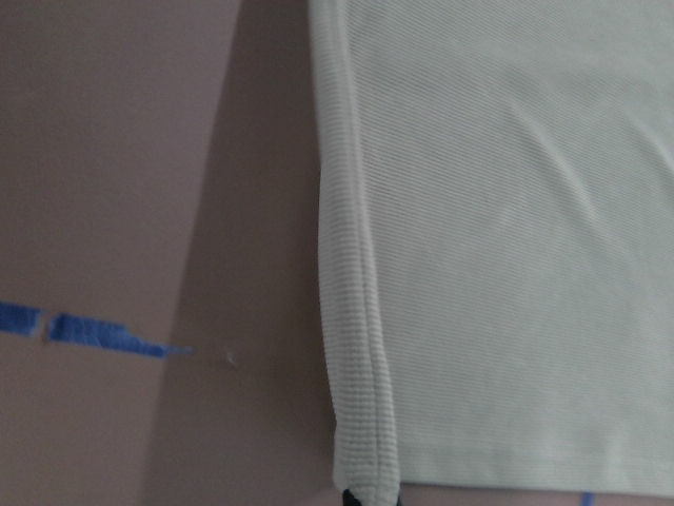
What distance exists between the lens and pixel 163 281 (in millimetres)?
189

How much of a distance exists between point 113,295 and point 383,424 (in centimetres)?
10.9

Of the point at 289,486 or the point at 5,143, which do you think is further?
the point at 289,486

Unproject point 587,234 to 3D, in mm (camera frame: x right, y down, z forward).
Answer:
(146, -13, 287)

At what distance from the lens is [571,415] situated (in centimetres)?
27.9

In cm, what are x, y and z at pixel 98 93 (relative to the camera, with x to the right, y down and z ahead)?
(-8.9, -6.0, 18.2)

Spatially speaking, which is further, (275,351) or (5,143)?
(275,351)

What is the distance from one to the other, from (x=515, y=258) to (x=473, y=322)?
0.04m

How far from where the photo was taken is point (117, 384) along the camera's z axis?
18.1cm

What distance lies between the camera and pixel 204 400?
0.19 meters

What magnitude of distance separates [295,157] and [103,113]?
2.99 inches

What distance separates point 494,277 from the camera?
0.845 ft

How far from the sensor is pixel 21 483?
168 mm

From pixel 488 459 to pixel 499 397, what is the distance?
0.104 ft

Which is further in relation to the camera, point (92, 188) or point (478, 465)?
point (478, 465)

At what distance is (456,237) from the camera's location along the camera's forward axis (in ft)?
0.81

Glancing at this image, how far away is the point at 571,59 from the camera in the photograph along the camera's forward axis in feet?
0.93

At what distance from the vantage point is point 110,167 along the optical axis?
183mm

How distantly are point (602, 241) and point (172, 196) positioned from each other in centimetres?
24.5

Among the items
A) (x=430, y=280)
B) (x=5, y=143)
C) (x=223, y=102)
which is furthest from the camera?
(x=430, y=280)

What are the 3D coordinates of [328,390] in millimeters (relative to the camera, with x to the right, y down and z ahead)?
(-4, 59, 215)

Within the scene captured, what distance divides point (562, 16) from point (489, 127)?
0.09 meters

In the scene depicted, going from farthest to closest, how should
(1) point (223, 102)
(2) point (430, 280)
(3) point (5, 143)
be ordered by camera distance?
(2) point (430, 280) > (1) point (223, 102) > (3) point (5, 143)
